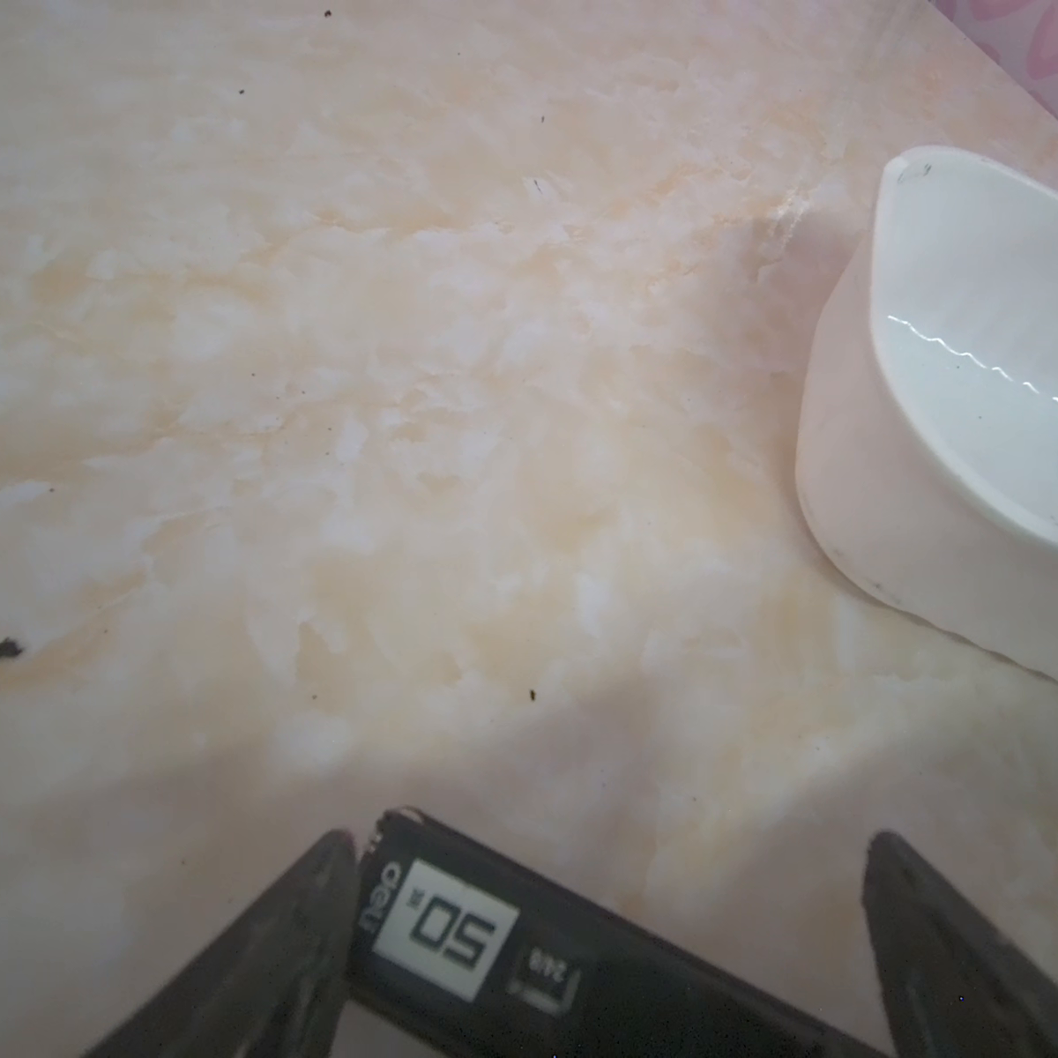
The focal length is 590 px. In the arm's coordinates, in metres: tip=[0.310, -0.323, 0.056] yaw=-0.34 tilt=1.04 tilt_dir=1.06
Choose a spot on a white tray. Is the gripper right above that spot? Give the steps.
White tray: at (1013, 328)
Going straight down, the gripper lands at: (582, 874)
Error right in the picture: about 0.189 m
Error up in the picture: about 0.194 m
Picture right, in the arm's axes = (cos(yaw), sin(yaw)) = (cos(-0.34), sin(-0.34)) = (0.943, -0.333)
Picture up, in the arm's axes = (-sin(yaw), cos(yaw)) = (0.333, 0.943)
Move = error right * picture right + error up * picture up = 0.189 * (0.943, -0.333) + 0.194 * (0.333, 0.943) = (0.243, 0.120) m
New position = tip + move = (0.310, -0.323) + (0.243, 0.120) = (0.553, -0.203) m
Distance to move = sqrt(0.243^2 + 0.120^2) = 0.271 m
Lined up (within 0.02 m)? 0.271 >= 0.02, so no
